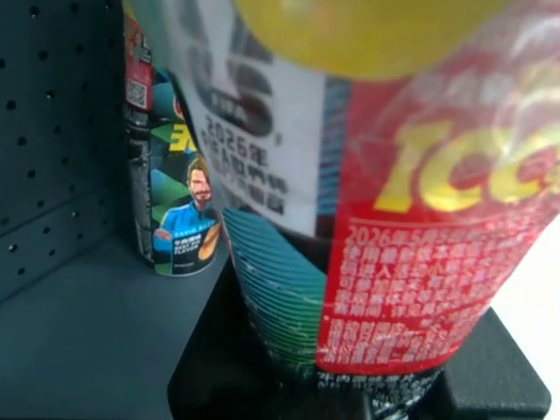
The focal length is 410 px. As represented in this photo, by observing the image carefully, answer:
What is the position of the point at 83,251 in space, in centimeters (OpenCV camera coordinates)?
(-16.1, 3.4, 34.3)

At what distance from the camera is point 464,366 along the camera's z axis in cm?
6.8

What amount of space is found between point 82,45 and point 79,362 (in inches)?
8.09

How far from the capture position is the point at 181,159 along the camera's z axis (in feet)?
0.937

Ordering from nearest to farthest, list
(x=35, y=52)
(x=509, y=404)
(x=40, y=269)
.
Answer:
1. (x=509, y=404)
2. (x=35, y=52)
3. (x=40, y=269)

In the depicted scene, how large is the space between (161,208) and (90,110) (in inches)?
3.23

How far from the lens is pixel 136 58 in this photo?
0.240m

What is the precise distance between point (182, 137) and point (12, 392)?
0.615ft

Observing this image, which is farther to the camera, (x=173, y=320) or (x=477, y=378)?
(x=173, y=320)

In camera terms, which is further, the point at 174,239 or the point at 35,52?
the point at 174,239

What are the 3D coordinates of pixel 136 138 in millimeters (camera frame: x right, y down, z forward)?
(-92, -46, 270)

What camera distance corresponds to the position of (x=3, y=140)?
0.248 meters

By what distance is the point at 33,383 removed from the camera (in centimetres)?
25.8

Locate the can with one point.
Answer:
[401, 213]

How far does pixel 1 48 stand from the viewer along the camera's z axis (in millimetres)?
226

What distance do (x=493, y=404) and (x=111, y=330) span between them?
0.287m

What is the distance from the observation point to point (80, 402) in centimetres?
25.5

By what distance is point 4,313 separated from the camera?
0.957ft
